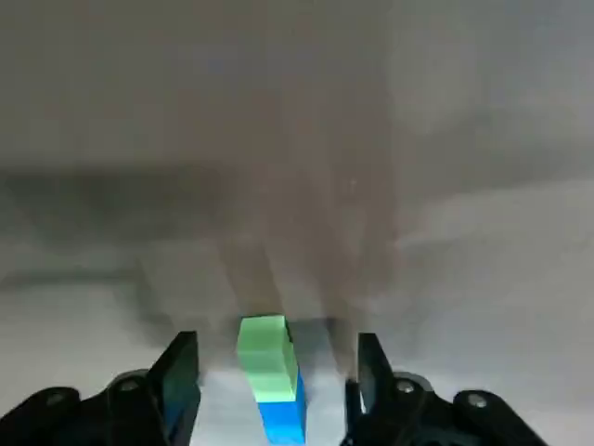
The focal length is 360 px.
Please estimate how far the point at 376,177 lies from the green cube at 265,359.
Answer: About 86 mm.
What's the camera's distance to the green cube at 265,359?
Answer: Its depth is about 148 mm.
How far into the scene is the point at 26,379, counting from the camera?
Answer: Roughly 204 mm.
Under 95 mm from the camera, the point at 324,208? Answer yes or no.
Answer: No.
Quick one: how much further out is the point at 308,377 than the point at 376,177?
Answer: That's about 58 mm.
